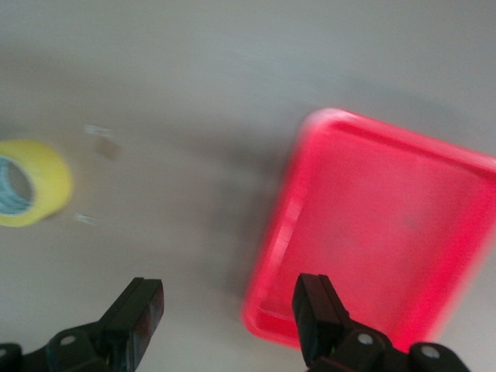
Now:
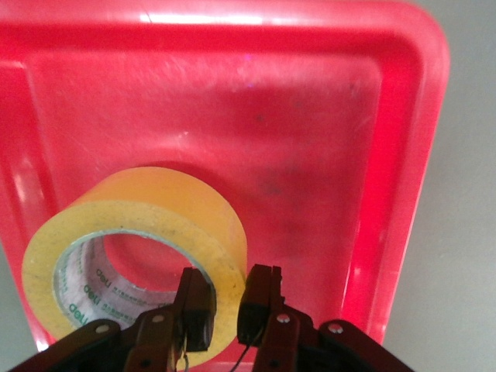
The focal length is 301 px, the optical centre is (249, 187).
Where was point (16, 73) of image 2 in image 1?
[321, 134]
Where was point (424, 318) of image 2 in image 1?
[462, 316]
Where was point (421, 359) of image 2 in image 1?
[453, 343]
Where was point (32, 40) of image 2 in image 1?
[339, 125]
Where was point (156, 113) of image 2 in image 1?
[372, 169]
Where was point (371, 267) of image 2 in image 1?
[450, 275]
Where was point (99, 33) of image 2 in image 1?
[373, 132]
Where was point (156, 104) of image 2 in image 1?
[374, 165]
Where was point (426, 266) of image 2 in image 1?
[473, 285]
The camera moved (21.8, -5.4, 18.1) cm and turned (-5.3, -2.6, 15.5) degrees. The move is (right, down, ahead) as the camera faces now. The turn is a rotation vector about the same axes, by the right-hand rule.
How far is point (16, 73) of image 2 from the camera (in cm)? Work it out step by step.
In image 1: (321, 134)
Lens distortion: small
Corrected for the turn = (321, 134) rotated by (5.3, 2.6, -15.5) degrees = (316, 84)
Disparity in x = 316 − 16 = 300 px
Pixels from centre = 316 − 249 = 67 px
Depth = (focal length × move right − pixels from centre × move ahead) / disparity = (301 × 21.8 − 67 × 18.1) / 300 = (6561.8 − 1212.7) / 300 = 5349.1 / 300 = 17.8 cm
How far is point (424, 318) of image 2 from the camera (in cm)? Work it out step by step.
In image 1: (462, 316)
Lens distortion: small
Corrected for the turn = (462, 316) rotated by (5.3, 2.6, -15.5) degrees = (501, 225)
Disparity in y = 225 − 318 = -93 px
Pixels from centre = 225 − 187 = 38 px
Depth = (focal length × move down − pixels from centre × move ahead) / disparity = (301 × (-5.4) − 38 × 18.1) / (-93) = (-1625.4 − 687.8) / (-93) = -2313.2 / (-93) = 24.9 cm
